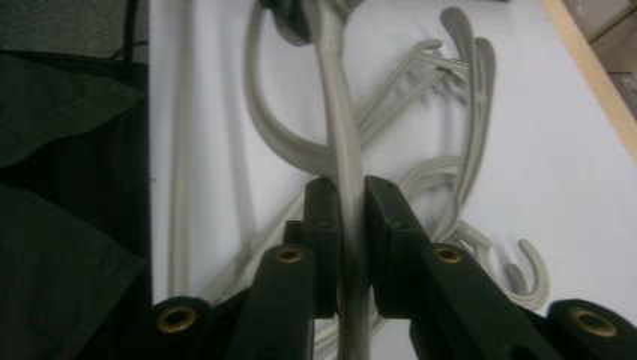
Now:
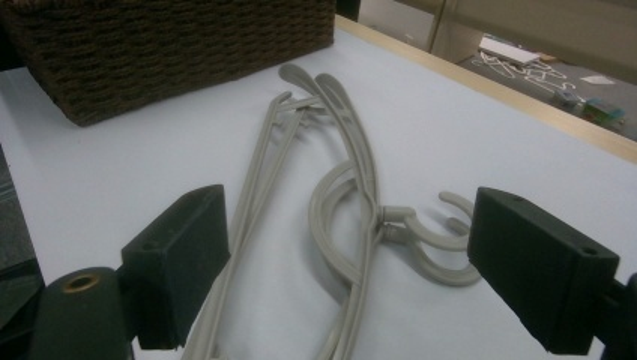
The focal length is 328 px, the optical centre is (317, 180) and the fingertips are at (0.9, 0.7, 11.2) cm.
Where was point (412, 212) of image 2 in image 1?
[488, 245]
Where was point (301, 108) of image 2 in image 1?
[441, 68]
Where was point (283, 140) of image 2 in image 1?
[408, 94]
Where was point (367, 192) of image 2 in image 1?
[458, 198]
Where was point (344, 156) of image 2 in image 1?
[456, 146]
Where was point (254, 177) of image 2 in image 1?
[364, 121]
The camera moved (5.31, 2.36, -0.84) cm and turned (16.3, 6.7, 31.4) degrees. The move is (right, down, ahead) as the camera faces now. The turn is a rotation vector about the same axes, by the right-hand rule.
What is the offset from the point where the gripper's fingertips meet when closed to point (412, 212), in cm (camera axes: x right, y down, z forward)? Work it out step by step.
Same point in image 1: (488, 245)
Lens distortion: small
Corrected for the turn = (488, 245) rotated by (-16.3, -6.7, -31.4) degrees = (485, 245)
Parallax in x = 485 - 412 = 73 px
Pixels from centre = 485 - 317 = 168 px
Depth = (focal length * move right - pixels from centre * move ahead) / parallax = (328 * 5.31 - 168 * (-0.84)) / 73 = (1741.68 - (-141.12)) / 73 = 1882.8 / 73 = 25.8 cm
Right of the camera = (x - centre x) * depth / focal length = (412 - 317) * 25.8 / 328 = 7.5 cm
Down from the camera = (y - centre y) * depth / focal length = (212 - 180) * 25.8 / 328 = 2.5 cm
From the fingertips = (right, down, depth) - fingertips = (7.5, 2.5, 25.8) - (0.9, 0.7, 11.2) = (6.6, 1.8, 14.6) cm
Is that point where the fingertips would close? no
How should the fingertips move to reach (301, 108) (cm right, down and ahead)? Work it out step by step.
Same point in image 1: (441, 68)
Lens distortion: small
Corrected for the turn = (441, 68) rotated by (-16.3, -6.7, -31.4) degrees = (349, 130)
Parallax in x = 349 - 301 = 48 px
Pixels from centre = 349 - 317 = 32 px
Depth = (focal length * move right - pixels from centre * move ahead) / parallax = (328 * 5.31 - 32 * (-0.84)) / 48 = (1741.68 - (-26.88)) / 48 = 1768.56 / 48 = 36.8 cm
Right of the camera = (x - centre x) * depth / focal length = (301 - 317) * 36.8 / 328 = -1.8 cm
Down from the camera = (y - centre y) * depth / focal length = (108 - 180) * 36.8 / 328 = -8.1 cm
From the fingertips = (right, down, depth) - fingertips = (-1.8, -8.1, 36.8) - (0.9, 0.7, 11.2) = (-2.7, -8.8, 25.6) cm
Is that point where the fingertips would close? no
